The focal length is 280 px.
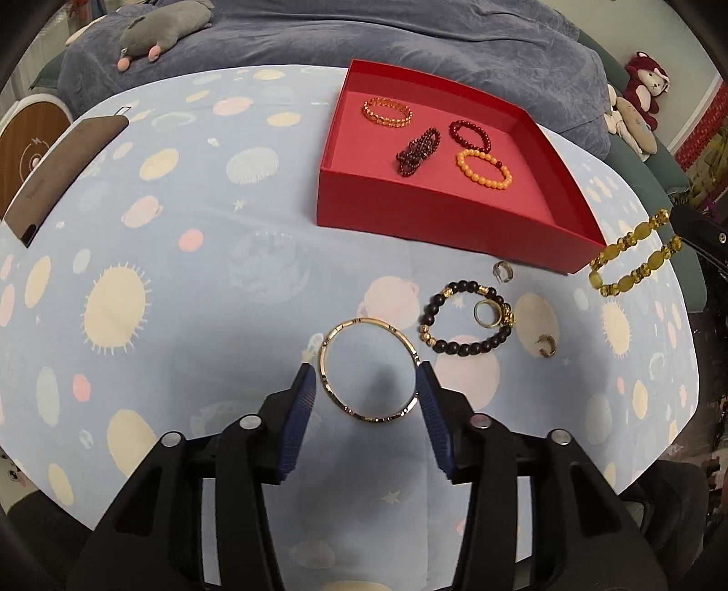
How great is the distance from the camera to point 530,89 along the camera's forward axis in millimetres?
670

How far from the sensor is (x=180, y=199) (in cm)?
18.0

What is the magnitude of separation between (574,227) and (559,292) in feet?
0.23

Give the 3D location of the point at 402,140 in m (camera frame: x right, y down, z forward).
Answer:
(0.039, -0.158, 0.252)

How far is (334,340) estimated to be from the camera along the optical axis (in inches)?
6.23

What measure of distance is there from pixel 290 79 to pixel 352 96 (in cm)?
10.1

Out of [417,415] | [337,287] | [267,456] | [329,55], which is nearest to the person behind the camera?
[267,456]

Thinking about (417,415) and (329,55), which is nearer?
(417,415)

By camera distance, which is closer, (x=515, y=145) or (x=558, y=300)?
(x=558, y=300)

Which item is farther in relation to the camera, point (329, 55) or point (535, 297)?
point (329, 55)

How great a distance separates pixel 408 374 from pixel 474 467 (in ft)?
0.31

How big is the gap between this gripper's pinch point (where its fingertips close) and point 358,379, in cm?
2.4

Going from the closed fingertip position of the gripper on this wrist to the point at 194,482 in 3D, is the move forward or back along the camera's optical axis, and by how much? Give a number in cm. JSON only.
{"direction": "back", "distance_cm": 7.3}

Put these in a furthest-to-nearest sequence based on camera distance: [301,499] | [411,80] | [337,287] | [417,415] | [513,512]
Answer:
[411,80] > [337,287] > [417,415] > [301,499] > [513,512]

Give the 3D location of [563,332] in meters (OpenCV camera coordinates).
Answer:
(0.168, 0.031, 0.193)

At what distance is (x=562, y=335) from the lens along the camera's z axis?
19.1 centimetres

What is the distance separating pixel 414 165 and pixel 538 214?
5.65 inches

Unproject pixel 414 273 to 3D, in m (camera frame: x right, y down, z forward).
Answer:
(0.033, -0.014, 0.185)

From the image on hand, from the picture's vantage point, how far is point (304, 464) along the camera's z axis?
12.7 centimetres

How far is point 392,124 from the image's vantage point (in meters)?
0.26

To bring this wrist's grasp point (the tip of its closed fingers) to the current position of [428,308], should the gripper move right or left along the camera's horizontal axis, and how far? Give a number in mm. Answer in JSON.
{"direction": "right", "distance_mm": 40}

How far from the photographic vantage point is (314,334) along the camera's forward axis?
15.8 cm

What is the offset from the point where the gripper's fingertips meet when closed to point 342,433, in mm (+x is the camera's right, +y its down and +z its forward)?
(-12, 39, 7)

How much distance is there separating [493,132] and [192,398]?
1.415ft

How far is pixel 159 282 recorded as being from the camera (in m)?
0.15

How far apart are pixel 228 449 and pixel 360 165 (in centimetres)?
22.3

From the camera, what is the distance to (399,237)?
7.65 inches
